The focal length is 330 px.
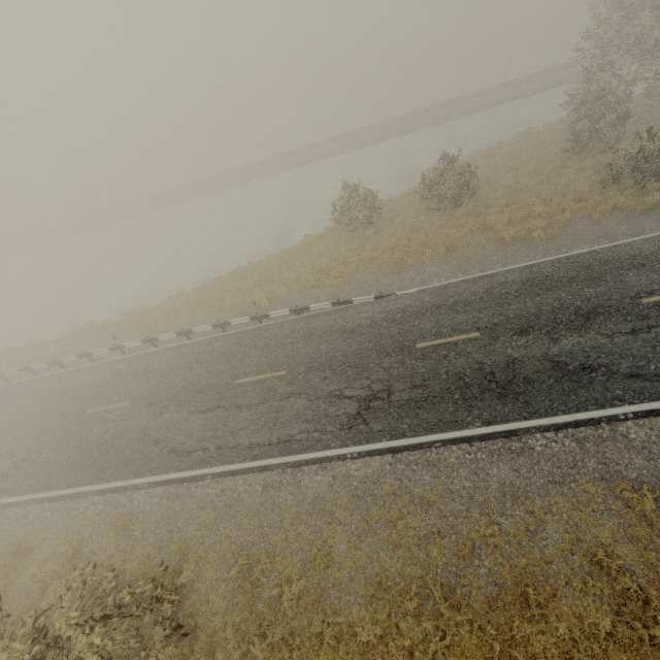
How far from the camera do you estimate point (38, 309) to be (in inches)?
1138

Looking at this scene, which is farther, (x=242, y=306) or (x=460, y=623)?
(x=242, y=306)

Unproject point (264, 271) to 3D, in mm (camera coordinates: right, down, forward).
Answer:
(-4059, -3611, 20453)

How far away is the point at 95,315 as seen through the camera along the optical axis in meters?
24.4

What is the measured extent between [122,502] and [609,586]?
44.4ft

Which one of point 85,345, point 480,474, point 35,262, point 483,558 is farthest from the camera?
point 35,262

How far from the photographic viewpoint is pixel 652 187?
49.5 ft

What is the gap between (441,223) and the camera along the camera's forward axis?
18547mm

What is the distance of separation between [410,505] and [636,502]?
4879 mm

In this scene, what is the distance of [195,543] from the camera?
9.52 meters

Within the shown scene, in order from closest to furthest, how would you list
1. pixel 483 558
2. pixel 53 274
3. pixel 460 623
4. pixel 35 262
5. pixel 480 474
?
pixel 460 623
pixel 483 558
pixel 480 474
pixel 53 274
pixel 35 262

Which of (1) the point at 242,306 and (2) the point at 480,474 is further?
(1) the point at 242,306

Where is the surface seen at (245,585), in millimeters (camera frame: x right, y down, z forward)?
(-2081, 6320, 8172)

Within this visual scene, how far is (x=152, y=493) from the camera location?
11.1 m

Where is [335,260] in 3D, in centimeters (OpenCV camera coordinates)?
(34, -412, 1953)

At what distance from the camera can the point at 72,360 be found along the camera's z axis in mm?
17797

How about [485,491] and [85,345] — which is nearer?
[485,491]

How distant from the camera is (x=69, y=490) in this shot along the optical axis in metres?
12.1

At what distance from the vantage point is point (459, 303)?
13.3m

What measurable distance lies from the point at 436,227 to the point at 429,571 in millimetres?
16046
